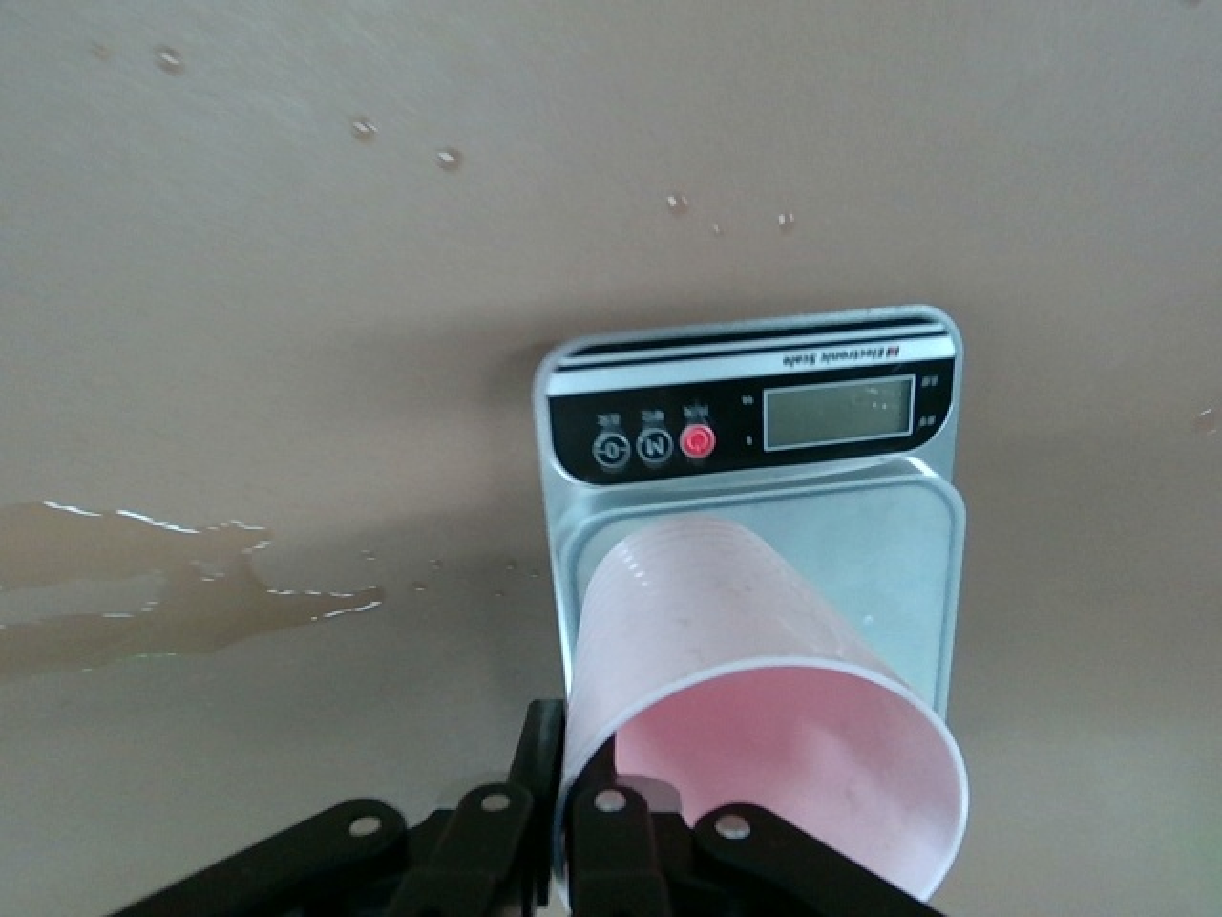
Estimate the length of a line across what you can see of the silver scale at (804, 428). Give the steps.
Physical span ~ 14.4 cm
Edge pixels: (547, 519), (963, 510)
Span in the image = sqrt((963 - 547)**2 + (519 - 510)**2) = 416 px
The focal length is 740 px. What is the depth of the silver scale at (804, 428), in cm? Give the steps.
Depth = focal length * physical span / span in the image = 740 * 14.4 / 416 = 25.6 cm
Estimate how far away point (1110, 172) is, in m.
0.263
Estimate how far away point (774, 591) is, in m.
0.165
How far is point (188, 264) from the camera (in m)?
0.229
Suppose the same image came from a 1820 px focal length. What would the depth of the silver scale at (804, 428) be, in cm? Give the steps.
Depth = focal length * physical span / span in the image = 1820 * 14.4 / 416 = 63.0 cm
